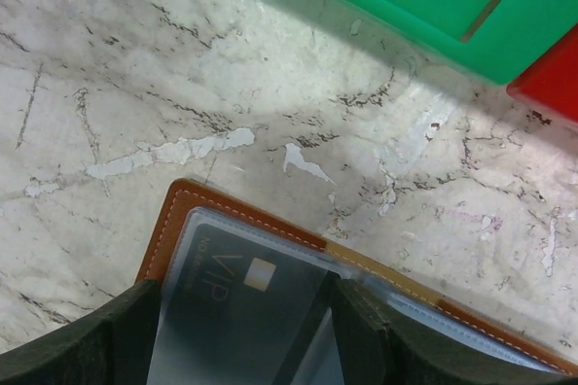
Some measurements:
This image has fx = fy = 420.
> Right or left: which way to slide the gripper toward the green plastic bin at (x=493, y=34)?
right
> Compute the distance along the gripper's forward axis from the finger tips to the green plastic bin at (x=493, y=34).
~1.0 cm
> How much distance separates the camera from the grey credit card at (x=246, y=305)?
~15.7 cm
